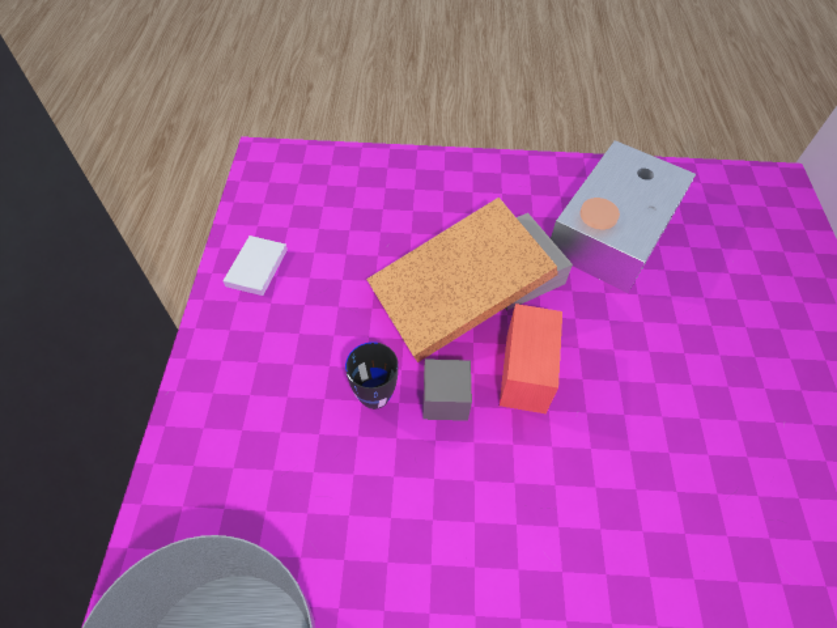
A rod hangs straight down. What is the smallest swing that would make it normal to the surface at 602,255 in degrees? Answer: 90
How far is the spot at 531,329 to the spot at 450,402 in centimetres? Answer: 11.5
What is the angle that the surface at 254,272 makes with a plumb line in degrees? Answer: 90
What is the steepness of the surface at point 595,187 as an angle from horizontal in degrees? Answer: 0
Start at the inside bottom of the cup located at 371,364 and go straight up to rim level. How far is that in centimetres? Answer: 6.2
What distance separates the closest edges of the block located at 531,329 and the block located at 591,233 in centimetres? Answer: 11.4
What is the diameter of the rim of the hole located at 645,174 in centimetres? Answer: 2.1
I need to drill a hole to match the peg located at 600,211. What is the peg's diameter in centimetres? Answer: 4.5
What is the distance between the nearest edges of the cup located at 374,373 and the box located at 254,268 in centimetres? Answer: 16.7
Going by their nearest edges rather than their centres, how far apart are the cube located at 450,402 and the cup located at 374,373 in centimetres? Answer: 2.7
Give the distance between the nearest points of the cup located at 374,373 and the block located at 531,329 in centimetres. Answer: 10.7
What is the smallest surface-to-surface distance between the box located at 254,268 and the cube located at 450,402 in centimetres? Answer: 21.9
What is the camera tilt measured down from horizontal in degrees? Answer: 56
